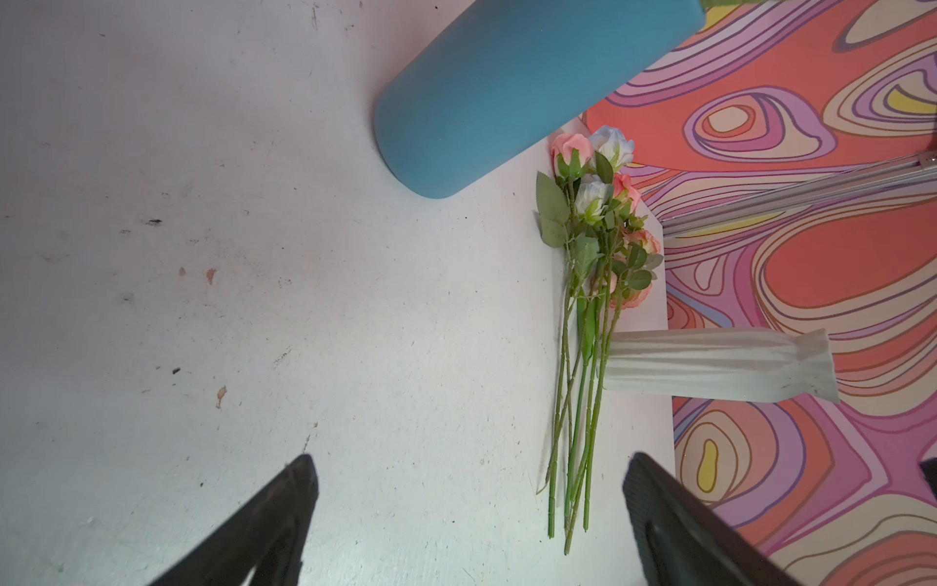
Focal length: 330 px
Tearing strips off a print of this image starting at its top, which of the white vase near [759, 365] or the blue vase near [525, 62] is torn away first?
The blue vase
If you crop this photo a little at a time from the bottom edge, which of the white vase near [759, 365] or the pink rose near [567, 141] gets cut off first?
The white vase
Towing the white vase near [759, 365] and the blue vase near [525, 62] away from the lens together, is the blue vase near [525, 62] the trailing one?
Yes
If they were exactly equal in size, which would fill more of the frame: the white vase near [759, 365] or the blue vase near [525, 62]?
The blue vase
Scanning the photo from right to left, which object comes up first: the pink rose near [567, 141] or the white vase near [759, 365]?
The white vase
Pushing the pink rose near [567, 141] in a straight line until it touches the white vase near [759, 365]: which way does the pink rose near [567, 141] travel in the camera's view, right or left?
Right
